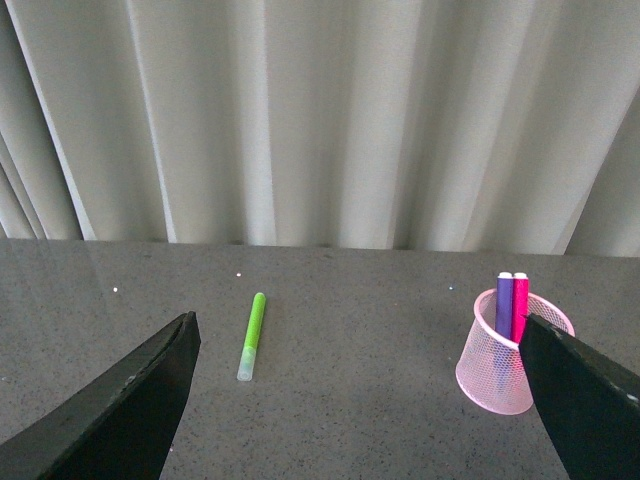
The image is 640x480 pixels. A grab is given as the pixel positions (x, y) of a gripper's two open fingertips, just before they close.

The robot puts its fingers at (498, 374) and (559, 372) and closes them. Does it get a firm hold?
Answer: No

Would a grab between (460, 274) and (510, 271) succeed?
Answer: No

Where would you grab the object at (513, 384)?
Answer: [[472, 282], [536, 326]]

